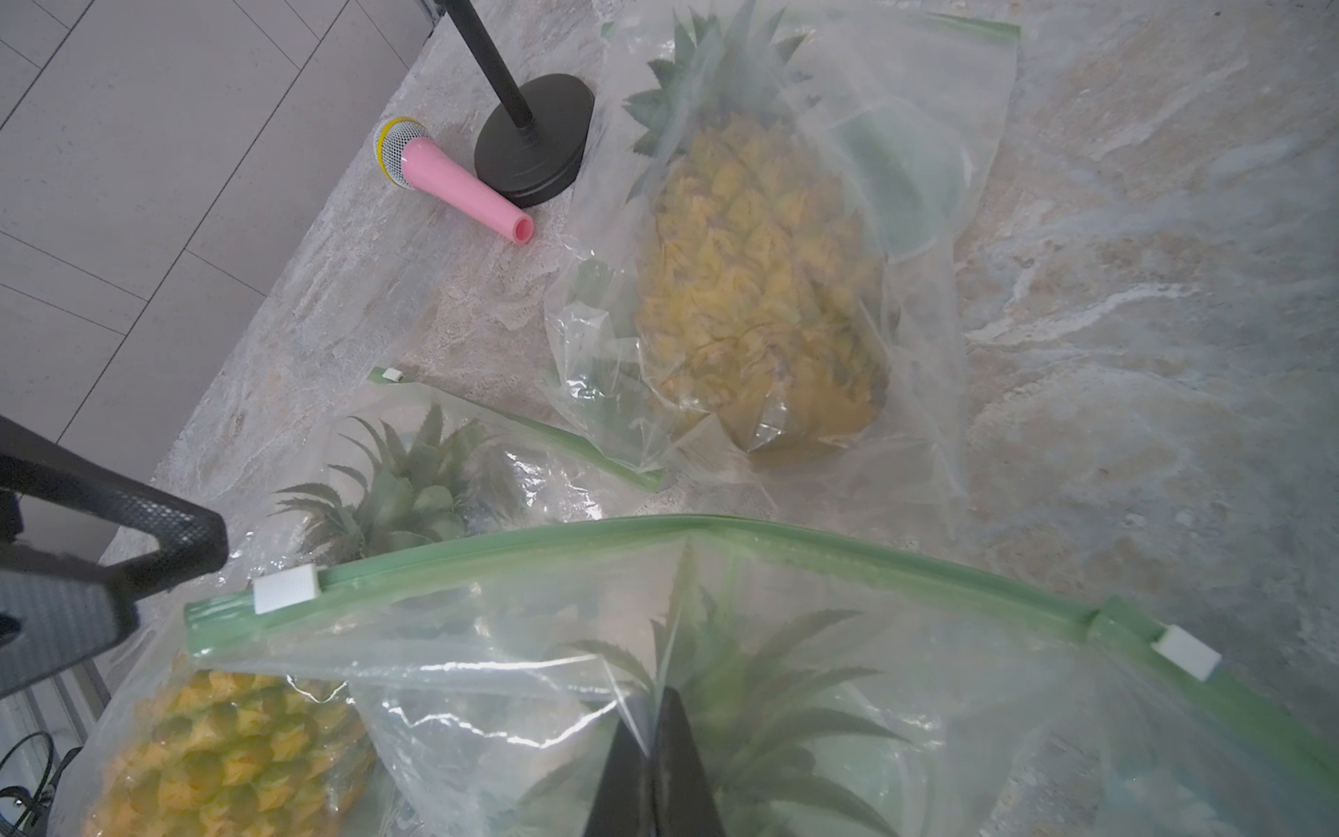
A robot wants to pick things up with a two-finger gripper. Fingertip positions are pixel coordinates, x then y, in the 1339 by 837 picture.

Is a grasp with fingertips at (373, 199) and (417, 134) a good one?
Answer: No

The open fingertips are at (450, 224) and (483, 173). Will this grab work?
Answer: Yes

